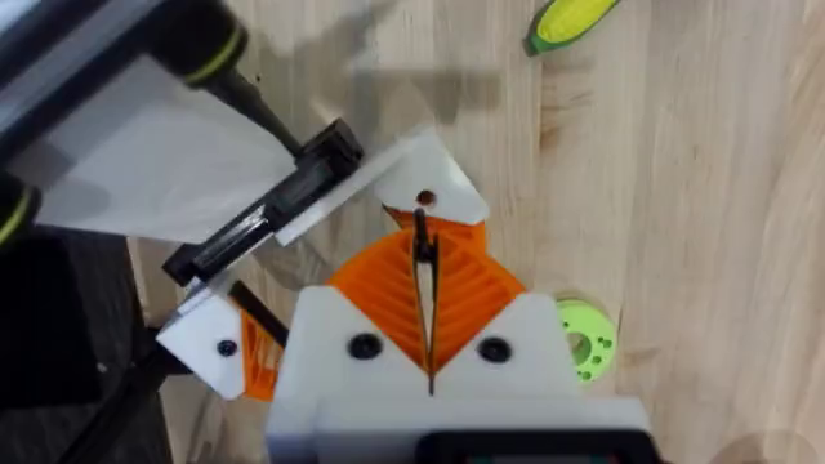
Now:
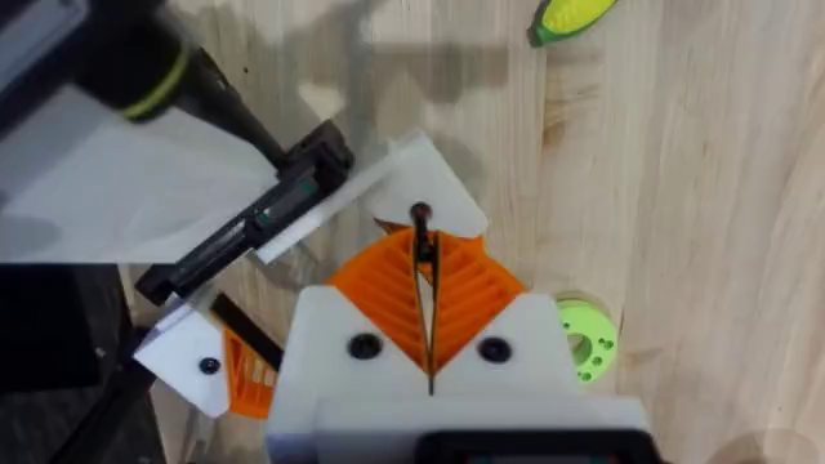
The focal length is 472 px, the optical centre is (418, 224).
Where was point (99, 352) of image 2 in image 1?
[101, 367]
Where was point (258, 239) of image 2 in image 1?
[278, 222]
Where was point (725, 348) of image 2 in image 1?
[721, 348]
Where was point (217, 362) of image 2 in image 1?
[234, 345]
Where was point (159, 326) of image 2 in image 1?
[180, 310]
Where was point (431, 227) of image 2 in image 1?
[435, 216]
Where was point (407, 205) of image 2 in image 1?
[414, 193]
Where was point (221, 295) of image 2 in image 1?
[238, 282]
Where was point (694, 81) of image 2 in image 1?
[682, 88]
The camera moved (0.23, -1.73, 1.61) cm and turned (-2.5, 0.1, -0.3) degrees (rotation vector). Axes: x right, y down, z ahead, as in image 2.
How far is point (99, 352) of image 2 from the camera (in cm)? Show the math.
Same point in image 1: (101, 367)
Lens distortion: small
With the camera's turn undone = (101, 367) rotated by (2.5, -0.1, 0.3) degrees = (103, 343)
Parallax in y = 343 − 352 = -9 px, too small to triangulate
Estimated depth ≈ 133.3 cm
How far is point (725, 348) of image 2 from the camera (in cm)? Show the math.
Same point in image 1: (721, 348)
Lens distortion: small
With the camera's turn undone = (721, 348) rotated by (2.5, -0.1, 0.3) degrees = (716, 328)
Parallax in y = 328 − 348 = -20 px
Pixels from centre = 328 − 224 = 104 px
Depth = (focal length × move down − pixels from centre × move ahead) / parallax = (472 × (-1.73) − 104 × 1.61) / (-20) = (-816.56 − 167.44) / (-20) = -984 / (-20) = 49.2 cm
